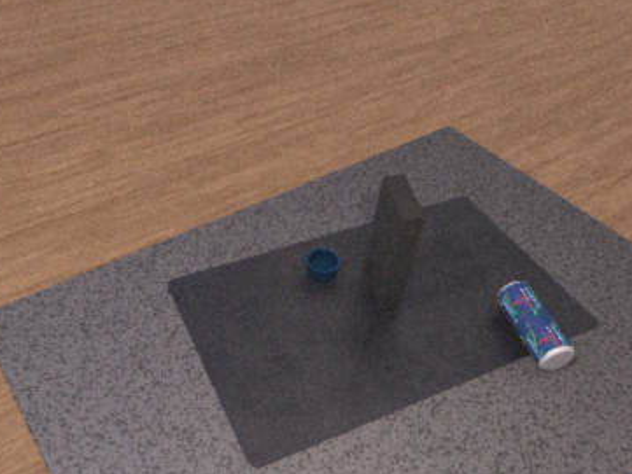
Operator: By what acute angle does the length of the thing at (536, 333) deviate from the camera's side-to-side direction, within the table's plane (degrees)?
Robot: 74
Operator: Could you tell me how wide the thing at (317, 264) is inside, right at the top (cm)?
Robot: 4.9
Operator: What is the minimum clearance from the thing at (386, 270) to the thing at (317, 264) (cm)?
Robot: 4.6
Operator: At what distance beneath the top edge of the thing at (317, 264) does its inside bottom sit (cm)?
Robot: 2.3
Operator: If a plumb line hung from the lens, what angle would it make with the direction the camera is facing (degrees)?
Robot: 48
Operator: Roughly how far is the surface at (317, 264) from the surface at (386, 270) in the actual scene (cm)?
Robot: 13.6
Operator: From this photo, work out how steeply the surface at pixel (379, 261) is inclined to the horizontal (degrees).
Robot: 90
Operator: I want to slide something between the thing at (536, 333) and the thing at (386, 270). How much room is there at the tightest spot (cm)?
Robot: 14.8
